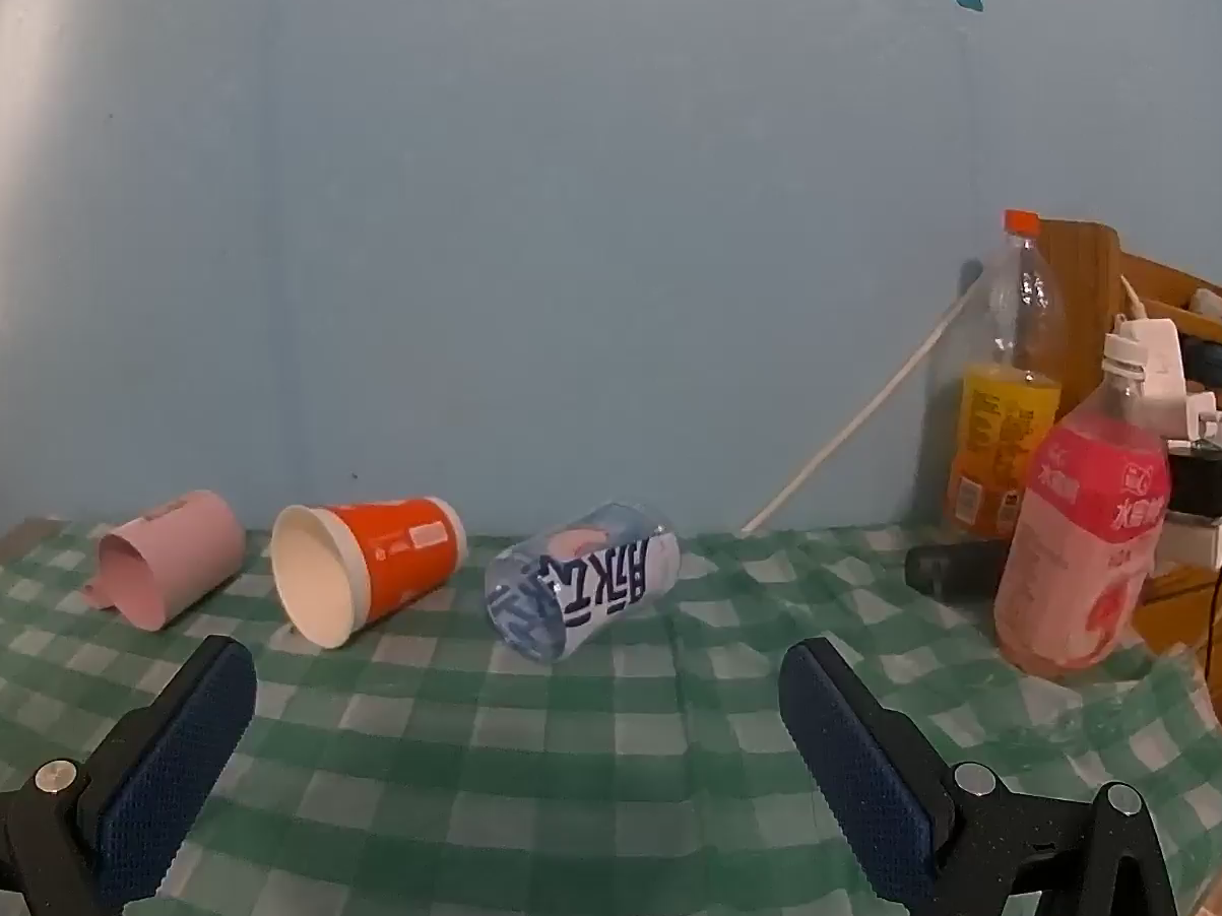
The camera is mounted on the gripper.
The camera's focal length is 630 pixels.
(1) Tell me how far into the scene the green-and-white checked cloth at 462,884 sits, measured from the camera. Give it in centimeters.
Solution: 21 centimeters
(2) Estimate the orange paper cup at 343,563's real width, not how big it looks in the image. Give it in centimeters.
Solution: 7 centimeters
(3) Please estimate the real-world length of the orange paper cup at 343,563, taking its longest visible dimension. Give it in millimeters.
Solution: 122 millimeters
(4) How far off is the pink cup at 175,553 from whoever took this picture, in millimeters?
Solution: 366 millimeters
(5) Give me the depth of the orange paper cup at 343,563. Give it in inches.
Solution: 13 inches
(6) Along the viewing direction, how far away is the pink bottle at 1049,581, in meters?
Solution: 0.25 meters
